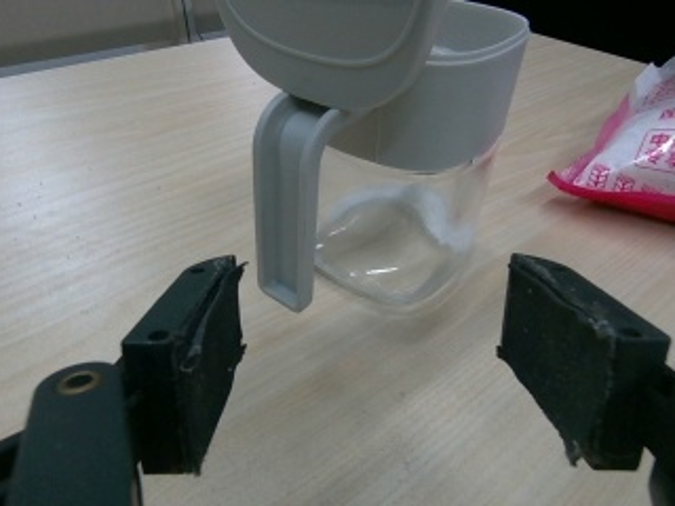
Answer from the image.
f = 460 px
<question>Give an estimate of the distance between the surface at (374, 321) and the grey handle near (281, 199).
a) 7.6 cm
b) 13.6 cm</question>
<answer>a</answer>
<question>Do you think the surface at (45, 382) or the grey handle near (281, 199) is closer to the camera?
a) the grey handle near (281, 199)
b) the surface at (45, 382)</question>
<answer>b</answer>
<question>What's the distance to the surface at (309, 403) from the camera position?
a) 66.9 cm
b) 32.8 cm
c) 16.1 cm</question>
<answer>c</answer>
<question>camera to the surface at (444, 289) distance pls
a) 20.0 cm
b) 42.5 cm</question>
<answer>a</answer>
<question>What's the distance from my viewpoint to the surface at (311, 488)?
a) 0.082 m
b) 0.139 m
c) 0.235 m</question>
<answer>b</answer>
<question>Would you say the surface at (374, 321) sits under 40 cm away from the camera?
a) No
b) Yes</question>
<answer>b</answer>
